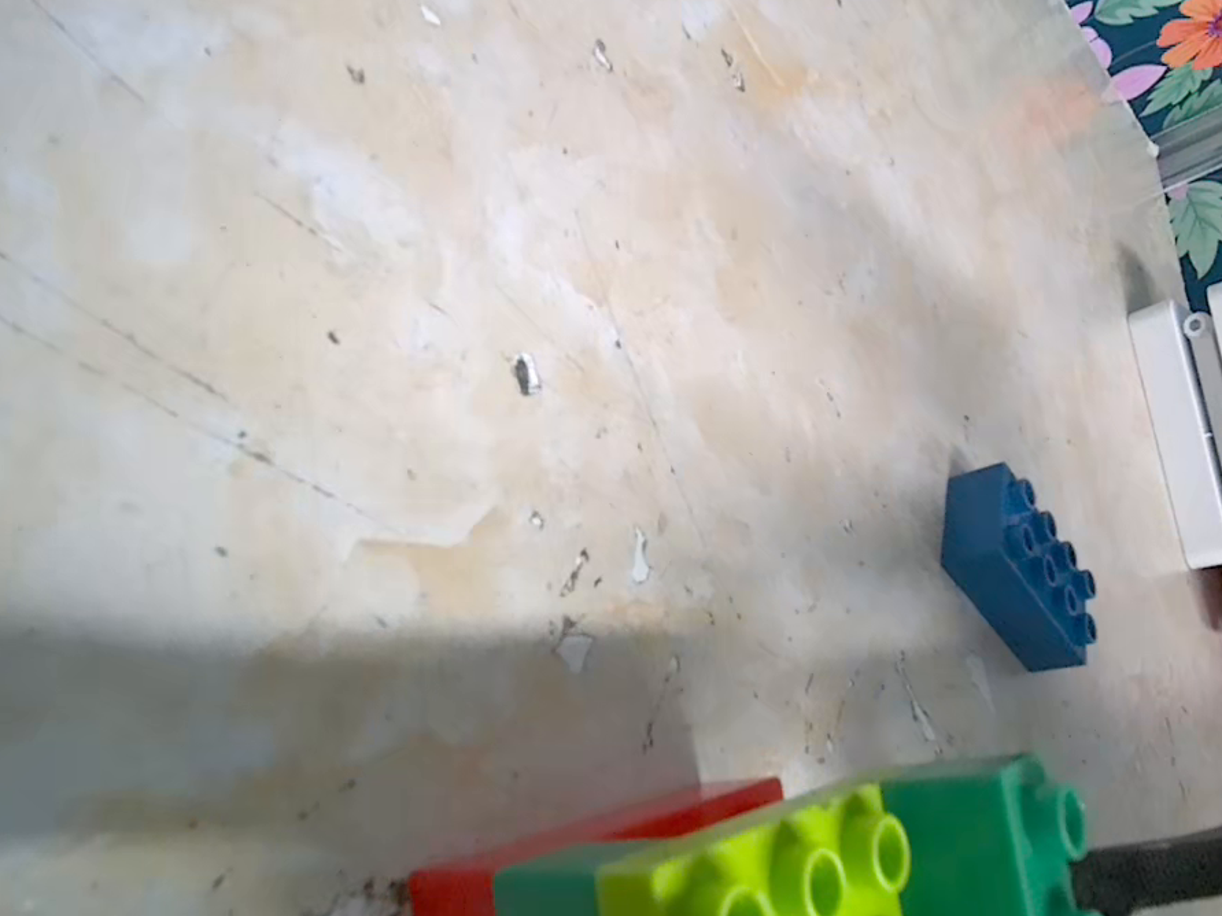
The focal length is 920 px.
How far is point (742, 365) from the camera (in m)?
0.200
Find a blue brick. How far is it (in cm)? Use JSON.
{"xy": [1010, 562], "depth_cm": 24.7}
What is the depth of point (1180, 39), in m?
0.656
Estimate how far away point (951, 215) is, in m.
0.310
